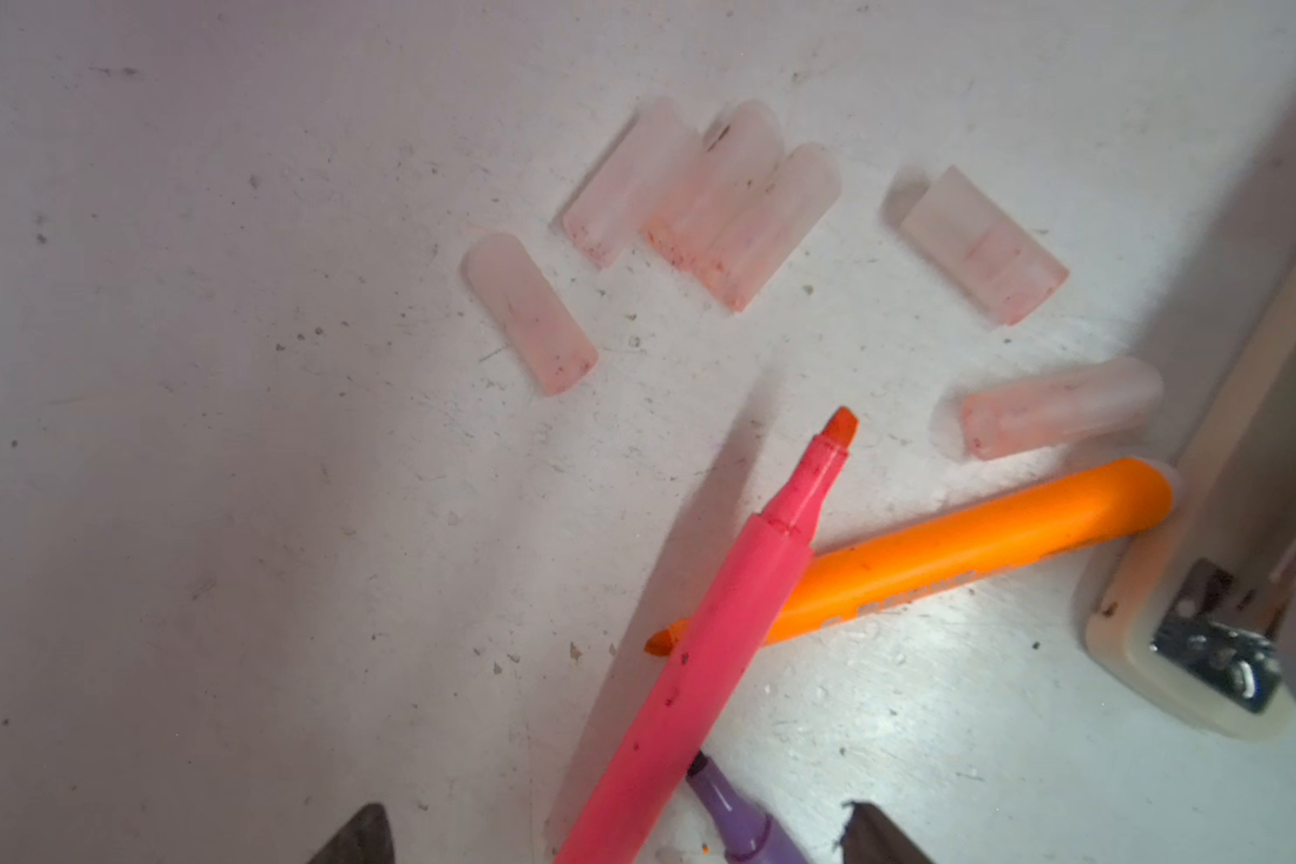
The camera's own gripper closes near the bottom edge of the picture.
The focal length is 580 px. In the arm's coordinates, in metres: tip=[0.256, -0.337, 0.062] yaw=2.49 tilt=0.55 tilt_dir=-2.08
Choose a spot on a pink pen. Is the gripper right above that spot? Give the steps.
Pink pen: pixel (687, 688)
Spot straight below the gripper: (626, 766)
Gap right in the picture ≈ 0.013 m
Gap up in the picture ≈ 0.018 m
Picture right, in the arm's axes = (cos(yaw), sin(yaw)) = (cos(2.49), sin(2.49)) = (-0.795, 0.606)
Picture up, in the arm's axes = (-sin(yaw), cos(yaw)) = (-0.606, -0.795)
Move = gap right · picture right + gap up · picture up = 0.013 · (-0.795, 0.606) + 0.018 · (-0.606, -0.795) = (-0.021, -0.006) m
Target = tip + move = (0.256, -0.337) + (-0.021, -0.006) = (0.235, -0.343) m
Length of the move = √((-0.021)² + (-0.006)²) = 0.022 m
Lined up (within 0.02 m)? 0.022 ≥ 0.02, so no
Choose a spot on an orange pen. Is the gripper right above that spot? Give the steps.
Orange pen: pixel (978, 544)
Spot straight below the gripper: (626, 766)
Gap right in the picture ≈ 0.078 m
Gap up in the picture ≈ 0.047 m
Picture right, in the arm's axes = (cos(yaw), sin(yaw)) = (cos(2.49), sin(2.49)) = (-0.795, 0.606)
Picture up, in the arm's axes = (-sin(yaw), cos(yaw)) = (-0.606, -0.795)
Move = gap right · picture right + gap up · picture up = 0.078 · (-0.795, 0.606) + 0.047 · (-0.606, -0.795) = (-0.090, 0.010) m
Target = tip + move = (0.256, -0.337) + (-0.090, 0.010) = (0.166, -0.327) m
Length of the move = √((-0.090)² + 0.010²) = 0.091 m
Lined up (within 0.02 m)? 0.091 ≥ 0.02, so no
